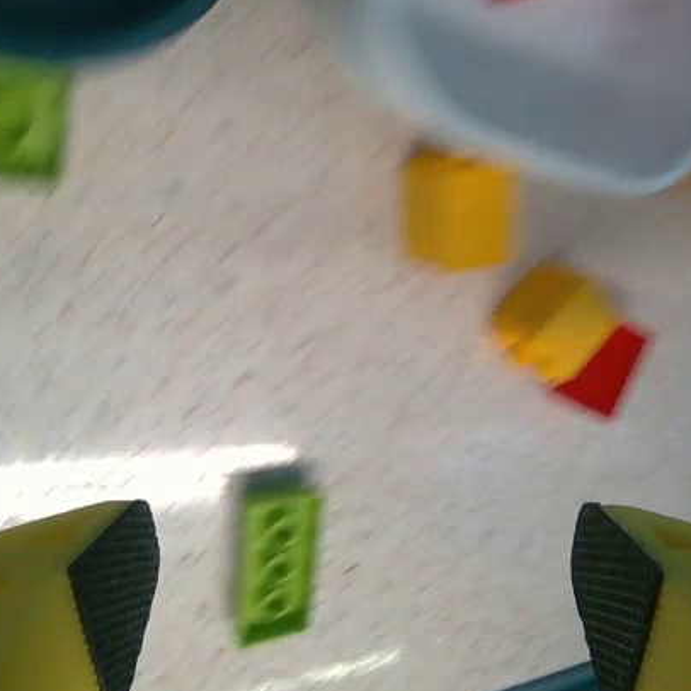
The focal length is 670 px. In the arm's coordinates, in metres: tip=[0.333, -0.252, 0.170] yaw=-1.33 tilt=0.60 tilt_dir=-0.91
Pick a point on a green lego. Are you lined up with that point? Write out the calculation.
Green lego: pixel (274, 552)
Spot straight below the gripper: (126, 302)
Offset right in the picture ≈ 0.046 m
Offset up in the picture ≈ -0.106 m
Picture right, in the arm's axes = (cos(yaw), sin(yaw)) = (cos(-1.33), sin(-1.33)) = (0.238, -0.971)
Picture up, in the arm's axes = (-sin(yaw), cos(yaw)) = (0.971, 0.238)
Move = offset right × picture right + offset up × picture up = 0.046 × (0.238, -0.971) + (-0.106) × (0.971, 0.238) = (-0.092, -0.070) m
Target = tip + move = (0.333, -0.252) + (-0.092, -0.070) = (0.241, -0.322) m
Distance to move = √((-0.092)² + (-0.070)²) = 0.116 m
Lined up (within 0.02 m)? 0.116 ≥ 0.02, so no
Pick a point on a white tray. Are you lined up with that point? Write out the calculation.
White tray: pixel (577, 75)
Spot straight below the gripper: (126, 302)
Offset right in the picture ≈ 0.194 m
Offset up in the picture ≈ 0.079 m
Picture right, in the arm's axes = (cos(yaw), sin(yaw)) = (cos(-1.33), sin(-1.33)) = (0.238, -0.971)
Picture up, in the arm's axes = (-sin(yaw), cos(yaw)) = (0.971, 0.238)
Move = offset right × picture right + offset up × picture up = 0.194 × (0.238, -0.971) + 0.079 × (0.971, 0.238) = (0.123, -0.170) m
Target = tip + move = (0.333, -0.252) + (0.123, -0.170) = (0.456, -0.422) m
Distance to move = √(0.123² + (-0.170)²) = 0.210 m
Lined up (within 0.02 m)? 0.210 ≥ 0.02, so no
